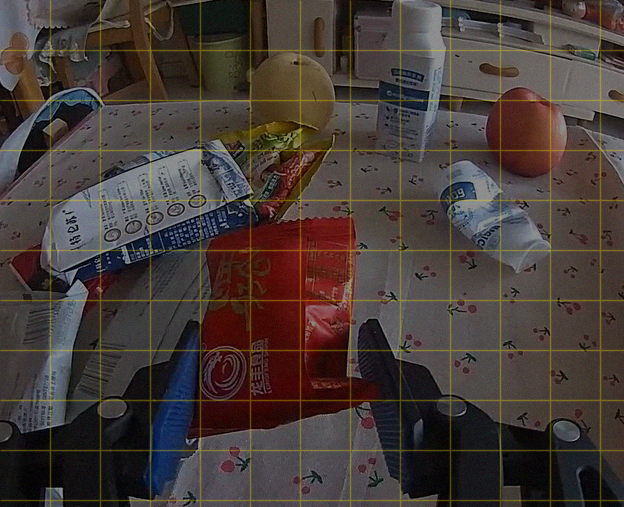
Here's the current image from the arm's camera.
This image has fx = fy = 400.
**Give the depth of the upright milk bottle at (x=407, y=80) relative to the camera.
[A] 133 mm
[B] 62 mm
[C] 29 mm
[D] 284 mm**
D

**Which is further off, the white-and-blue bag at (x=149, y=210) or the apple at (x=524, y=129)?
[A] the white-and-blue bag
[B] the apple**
B

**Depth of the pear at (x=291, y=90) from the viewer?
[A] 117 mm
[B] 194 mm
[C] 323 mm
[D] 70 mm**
C

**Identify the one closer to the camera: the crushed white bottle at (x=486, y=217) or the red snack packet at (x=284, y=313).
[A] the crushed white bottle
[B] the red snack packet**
B

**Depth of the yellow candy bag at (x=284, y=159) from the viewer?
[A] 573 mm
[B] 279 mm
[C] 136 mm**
B

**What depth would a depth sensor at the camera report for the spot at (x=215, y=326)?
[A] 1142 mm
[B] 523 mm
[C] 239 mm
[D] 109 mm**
D

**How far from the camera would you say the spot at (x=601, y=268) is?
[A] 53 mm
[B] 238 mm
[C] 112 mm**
B

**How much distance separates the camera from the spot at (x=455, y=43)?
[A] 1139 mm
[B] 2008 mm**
A

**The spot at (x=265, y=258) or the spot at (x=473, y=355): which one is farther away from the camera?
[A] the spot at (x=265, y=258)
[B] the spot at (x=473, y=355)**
B

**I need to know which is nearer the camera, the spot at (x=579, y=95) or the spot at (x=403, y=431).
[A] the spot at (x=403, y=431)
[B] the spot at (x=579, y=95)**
A

